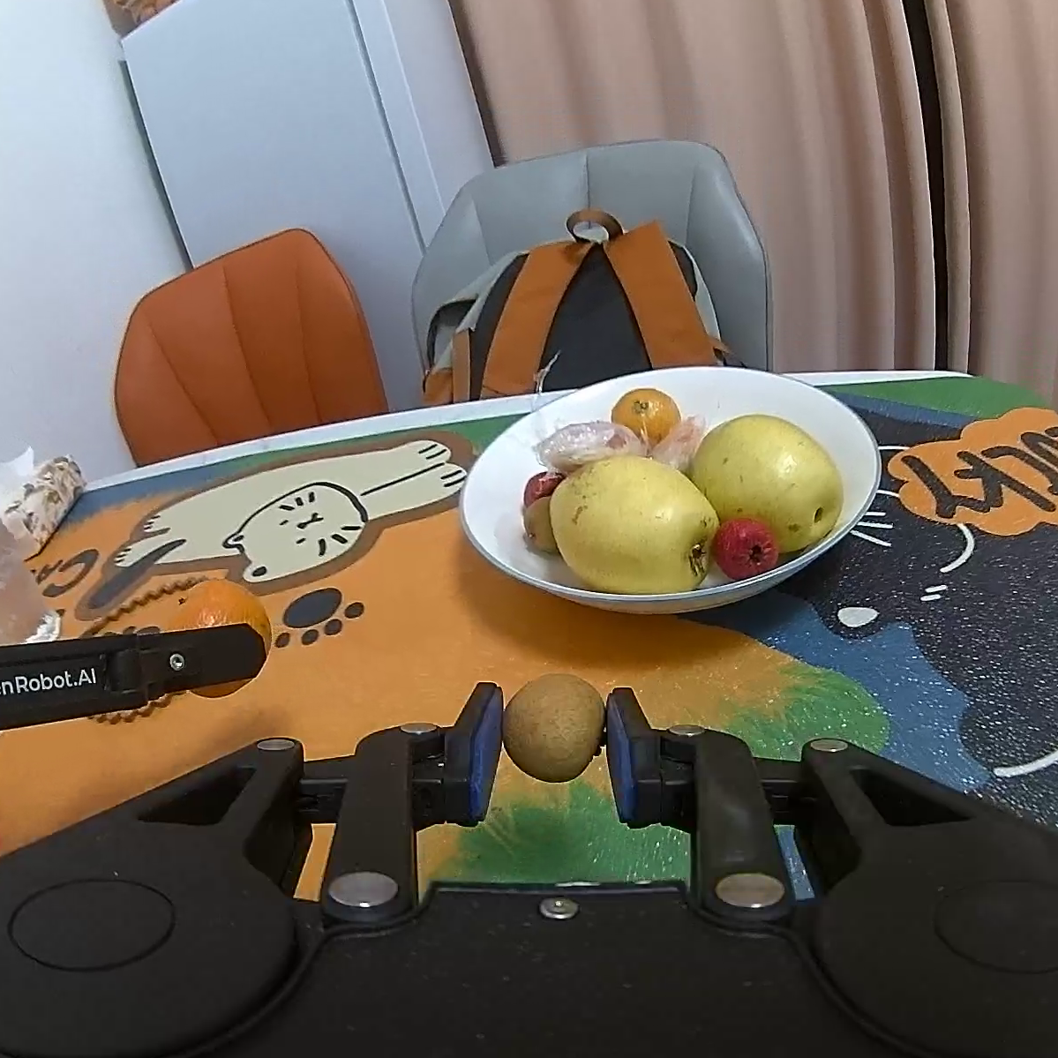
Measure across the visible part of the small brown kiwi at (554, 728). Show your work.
Physical size ≈ 2.3 cm
Edges: (554, 673), (554, 783)
Size in the image = 783 − 673 = 110 px
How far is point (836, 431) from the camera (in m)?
0.311
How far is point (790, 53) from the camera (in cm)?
103.7
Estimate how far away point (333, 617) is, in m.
0.335
